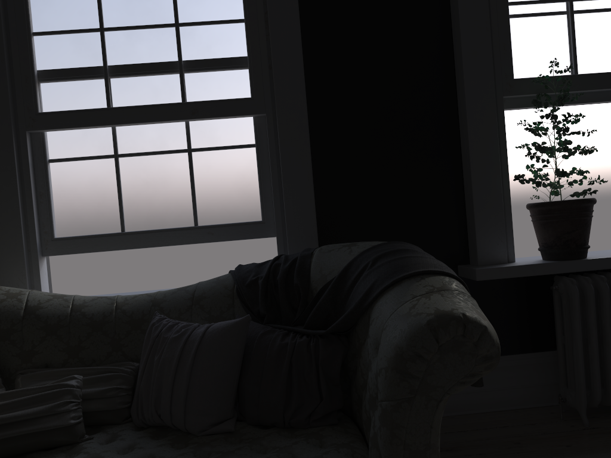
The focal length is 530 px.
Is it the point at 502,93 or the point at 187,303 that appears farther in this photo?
the point at 502,93

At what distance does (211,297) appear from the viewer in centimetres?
254

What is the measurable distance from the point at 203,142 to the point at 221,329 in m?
1.37

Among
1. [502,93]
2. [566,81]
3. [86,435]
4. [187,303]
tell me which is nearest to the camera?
[86,435]

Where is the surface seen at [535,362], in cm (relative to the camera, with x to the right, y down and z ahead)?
(142, 76, 328)

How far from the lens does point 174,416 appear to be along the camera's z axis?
6.85 feet

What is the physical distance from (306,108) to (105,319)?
1581 mm

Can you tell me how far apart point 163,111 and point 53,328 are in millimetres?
1337

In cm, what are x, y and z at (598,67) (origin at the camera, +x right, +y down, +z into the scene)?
(177, -104, 319)

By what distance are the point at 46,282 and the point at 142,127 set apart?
1.07 m

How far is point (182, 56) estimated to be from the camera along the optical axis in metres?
3.06

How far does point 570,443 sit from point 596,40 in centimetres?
233

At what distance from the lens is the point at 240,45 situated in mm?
3081

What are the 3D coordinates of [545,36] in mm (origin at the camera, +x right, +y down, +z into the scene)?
(1437, -1217, 3172)

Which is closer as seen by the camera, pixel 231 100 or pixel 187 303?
pixel 187 303

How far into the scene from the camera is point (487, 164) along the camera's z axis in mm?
3115

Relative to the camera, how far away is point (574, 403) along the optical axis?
2.98 meters

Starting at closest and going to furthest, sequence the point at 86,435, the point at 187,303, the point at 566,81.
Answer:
1. the point at 86,435
2. the point at 187,303
3. the point at 566,81

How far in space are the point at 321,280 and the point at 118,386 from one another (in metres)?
0.99

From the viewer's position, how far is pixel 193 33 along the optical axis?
3065 millimetres

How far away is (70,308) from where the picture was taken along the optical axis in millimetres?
2560

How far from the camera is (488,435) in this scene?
9.55 feet
